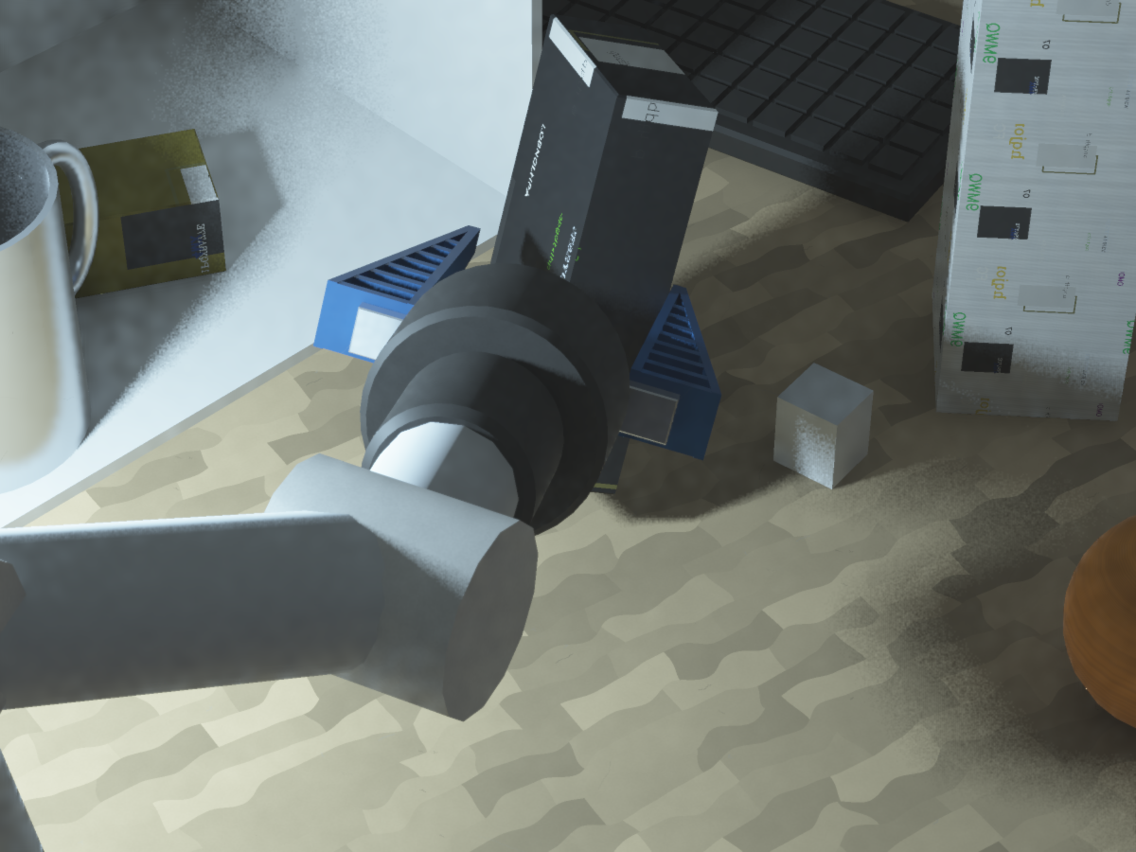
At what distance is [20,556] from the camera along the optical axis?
2.269 ft

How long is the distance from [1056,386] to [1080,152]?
0.113 metres

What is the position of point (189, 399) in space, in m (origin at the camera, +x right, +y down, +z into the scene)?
(-0.149, -0.011, 1.141)

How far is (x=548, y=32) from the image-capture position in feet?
3.537

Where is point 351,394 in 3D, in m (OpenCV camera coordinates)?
(-0.086, -0.013, 1.152)

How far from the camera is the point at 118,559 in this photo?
709 mm

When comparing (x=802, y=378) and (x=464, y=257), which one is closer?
(x=464, y=257)

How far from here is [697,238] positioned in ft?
4.024

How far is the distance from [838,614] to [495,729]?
0.136 metres

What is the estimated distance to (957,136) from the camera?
3.604 ft

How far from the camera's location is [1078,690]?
103.2 centimetres

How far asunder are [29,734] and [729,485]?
28.2 cm

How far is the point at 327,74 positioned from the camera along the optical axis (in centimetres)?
129.8

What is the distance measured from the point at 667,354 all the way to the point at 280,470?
0.690 feet

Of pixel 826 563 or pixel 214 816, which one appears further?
pixel 826 563

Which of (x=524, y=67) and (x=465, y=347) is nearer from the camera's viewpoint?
(x=465, y=347)

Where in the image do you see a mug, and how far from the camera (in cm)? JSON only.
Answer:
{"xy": [42, 306], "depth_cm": 106.3}

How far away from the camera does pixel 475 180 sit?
1247mm
